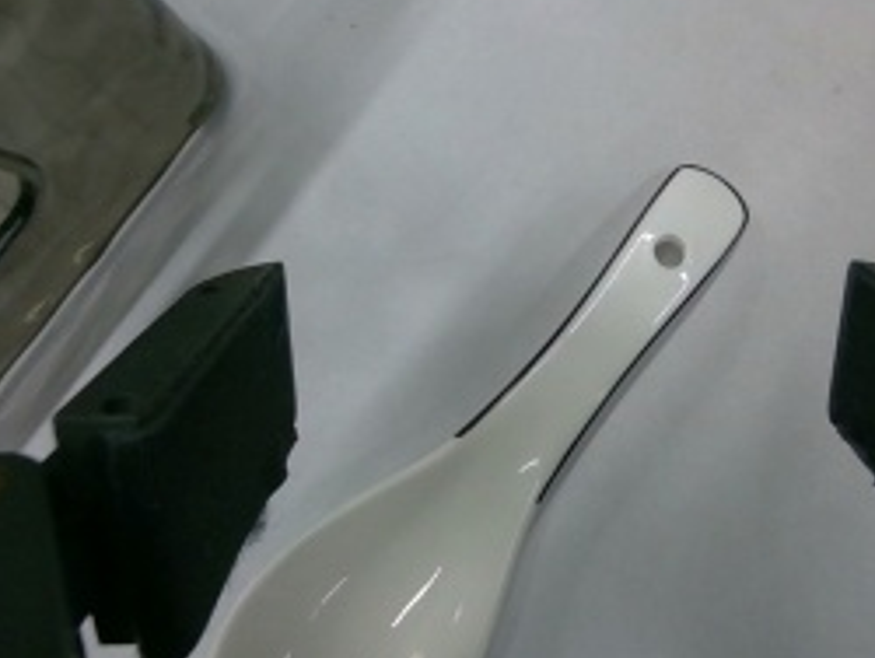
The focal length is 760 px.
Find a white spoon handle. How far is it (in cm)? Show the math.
Location: (533, 421)
Edges: (501, 461), (726, 183)
Size in the image = √((726 − 501)² + (461 − 183)²) = 358 px
Physical size ≈ 6.9 cm
Depth = focal length × physical size / size in the image = 760 × 6.9 / 358 = 14.6 cm
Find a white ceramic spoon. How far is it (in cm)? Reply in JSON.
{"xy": [376, 596], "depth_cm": 13.9}
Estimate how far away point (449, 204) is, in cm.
15.2
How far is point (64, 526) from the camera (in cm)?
6.5
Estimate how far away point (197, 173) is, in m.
0.154
